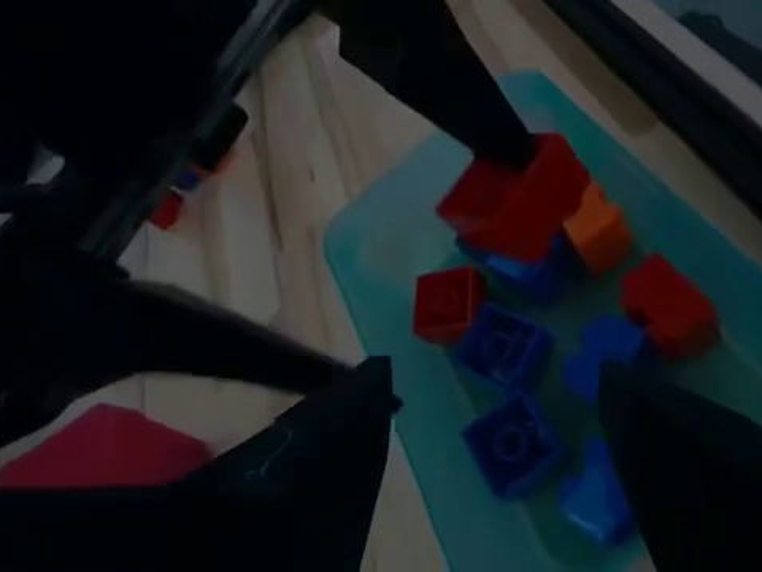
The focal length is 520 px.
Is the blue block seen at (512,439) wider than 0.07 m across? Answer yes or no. No
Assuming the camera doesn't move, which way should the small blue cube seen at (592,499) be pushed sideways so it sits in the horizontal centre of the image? Left
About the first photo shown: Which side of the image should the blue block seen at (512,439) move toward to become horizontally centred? Left
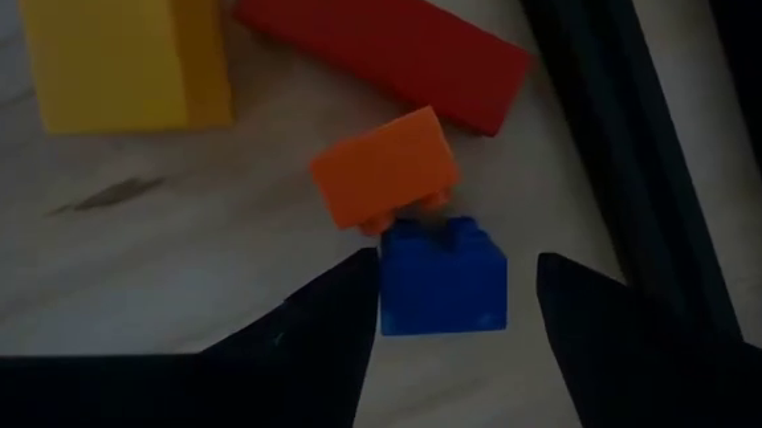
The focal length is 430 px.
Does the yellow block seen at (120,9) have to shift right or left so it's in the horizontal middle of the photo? Right
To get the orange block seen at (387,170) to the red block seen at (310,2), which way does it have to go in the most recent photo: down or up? Up
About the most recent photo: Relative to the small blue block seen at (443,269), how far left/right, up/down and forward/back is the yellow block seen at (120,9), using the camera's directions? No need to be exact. Left by 0.07 m, up by 0.06 m, back by 0.01 m
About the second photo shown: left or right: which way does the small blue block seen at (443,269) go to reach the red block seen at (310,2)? Left
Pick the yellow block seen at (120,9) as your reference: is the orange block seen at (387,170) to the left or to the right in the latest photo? Right
